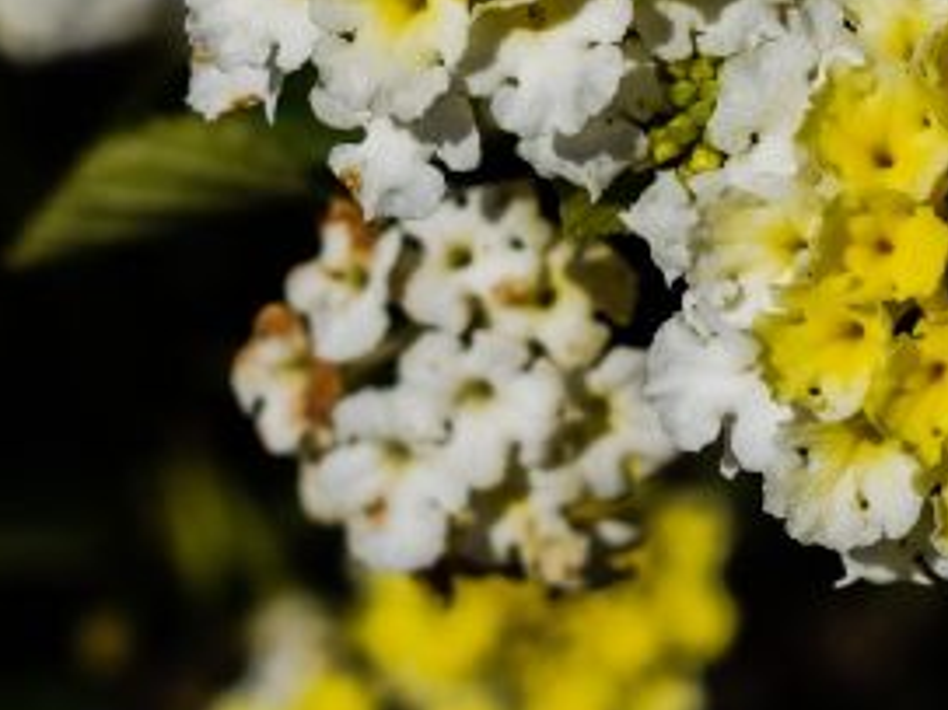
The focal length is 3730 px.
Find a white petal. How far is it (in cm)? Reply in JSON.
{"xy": [711, 393], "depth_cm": 16.1}
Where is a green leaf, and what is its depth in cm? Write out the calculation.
Position in the image: (169, 183)
Edges: (12, 246), (323, 134)
Size in pixels = sqrt((323 - 12)^2 + (246 - 134)^2) = 331 px
Physical size ≈ 1.6 cm
Depth = focal length * physical size / size in pixels = 3730 * 1.6 / 331 = 18.0 cm
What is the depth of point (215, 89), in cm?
16.7
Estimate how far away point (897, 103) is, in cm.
15.6
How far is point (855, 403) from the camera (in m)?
0.155
